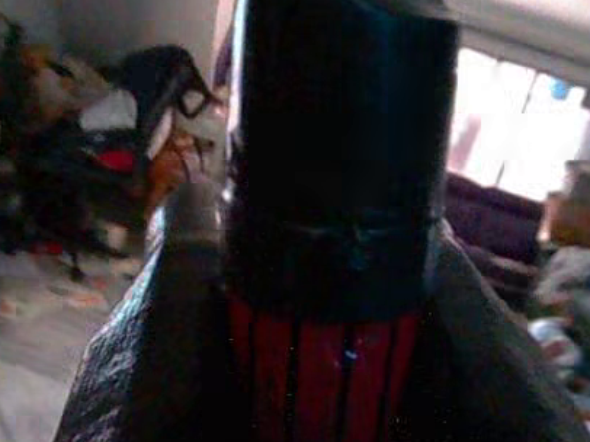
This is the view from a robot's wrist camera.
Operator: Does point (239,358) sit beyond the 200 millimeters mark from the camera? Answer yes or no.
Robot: No.
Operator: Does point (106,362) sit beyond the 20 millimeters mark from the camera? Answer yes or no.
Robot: Yes.
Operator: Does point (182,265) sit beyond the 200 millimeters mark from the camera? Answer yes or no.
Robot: No.
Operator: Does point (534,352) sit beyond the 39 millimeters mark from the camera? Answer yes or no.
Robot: Yes.
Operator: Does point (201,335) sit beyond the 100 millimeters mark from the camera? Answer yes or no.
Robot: No.
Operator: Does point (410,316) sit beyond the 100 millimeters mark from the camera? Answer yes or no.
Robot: No.
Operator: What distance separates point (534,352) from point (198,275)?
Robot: 36 millimeters.
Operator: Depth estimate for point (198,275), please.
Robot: 66 millimeters.
